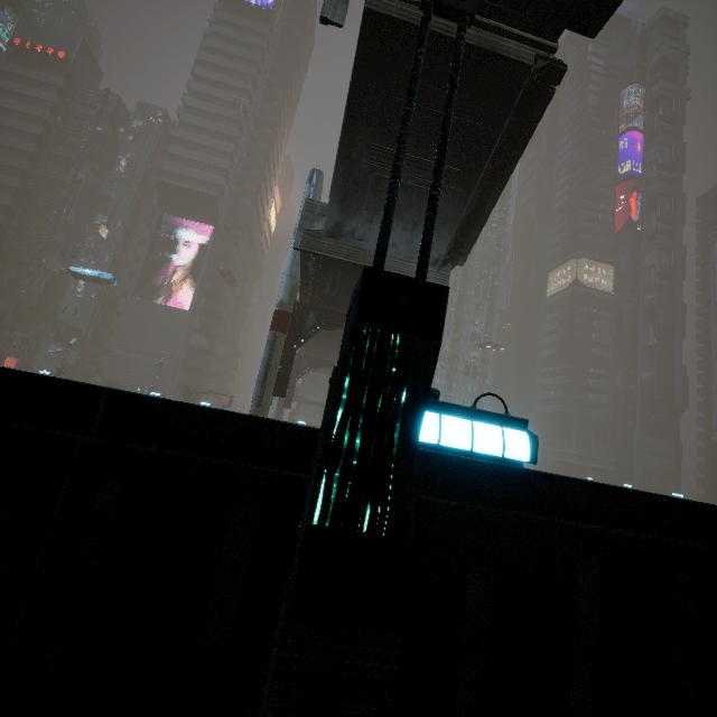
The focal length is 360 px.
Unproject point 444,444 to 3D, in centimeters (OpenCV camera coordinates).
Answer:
(71, 71, 296)

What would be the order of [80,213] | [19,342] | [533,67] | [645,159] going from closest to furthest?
[533,67], [19,342], [80,213], [645,159]

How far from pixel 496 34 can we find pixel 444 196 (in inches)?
148

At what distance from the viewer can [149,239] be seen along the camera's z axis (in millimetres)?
55062

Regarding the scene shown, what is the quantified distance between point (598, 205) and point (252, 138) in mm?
71804

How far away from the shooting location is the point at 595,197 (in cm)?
7594

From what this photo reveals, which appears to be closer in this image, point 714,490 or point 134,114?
point 134,114

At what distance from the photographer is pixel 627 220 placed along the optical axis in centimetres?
7375

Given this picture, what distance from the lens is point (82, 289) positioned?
51.6 meters

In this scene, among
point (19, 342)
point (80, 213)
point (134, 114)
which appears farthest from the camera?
point (134, 114)

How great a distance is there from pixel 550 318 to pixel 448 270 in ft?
244

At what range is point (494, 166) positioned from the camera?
10.3 m

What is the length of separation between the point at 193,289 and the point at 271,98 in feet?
129

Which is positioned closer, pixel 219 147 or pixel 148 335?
pixel 148 335

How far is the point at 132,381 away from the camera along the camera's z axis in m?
51.2

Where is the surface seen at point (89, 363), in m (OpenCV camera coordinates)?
(-40.11, 0.75, 53.38)

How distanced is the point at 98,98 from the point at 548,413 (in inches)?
3851

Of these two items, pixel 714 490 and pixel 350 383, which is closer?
pixel 350 383

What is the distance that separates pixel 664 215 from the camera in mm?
70188

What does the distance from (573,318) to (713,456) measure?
37339 millimetres

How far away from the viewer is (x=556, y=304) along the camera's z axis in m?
76.0

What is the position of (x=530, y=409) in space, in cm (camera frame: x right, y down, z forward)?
(3604, 1068, 7512)

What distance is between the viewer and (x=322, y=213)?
41.1 feet
